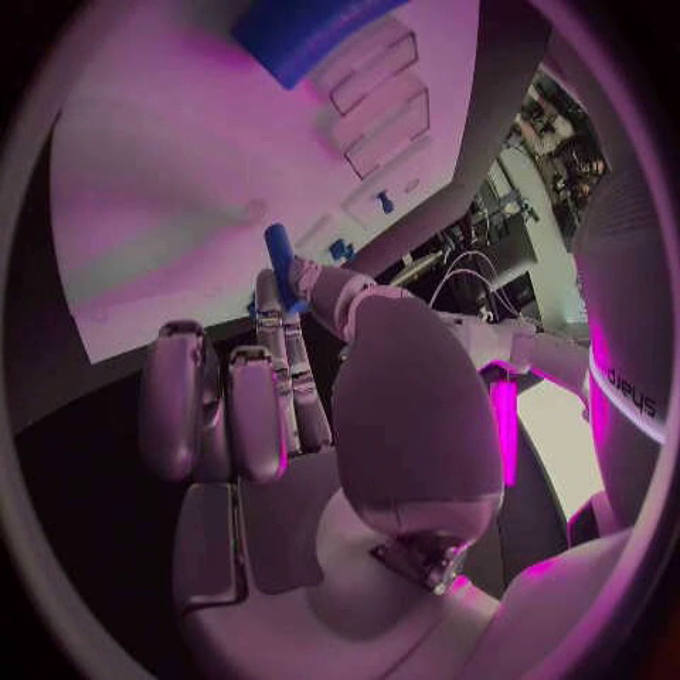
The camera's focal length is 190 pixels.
### If you measured from the camera, how much farther would point (302, 199) be than point (218, 225)?
a. 0.017 m
b. 0.032 m
b. 0.032 m

### distance point (288, 210) and point (302, 199)
(Unit: m)
0.016 m.

### For this photo, is point (223, 146) or point (244, 247) closer to the camera?
a. point (244, 247)
b. point (223, 146)
b. point (223, 146)

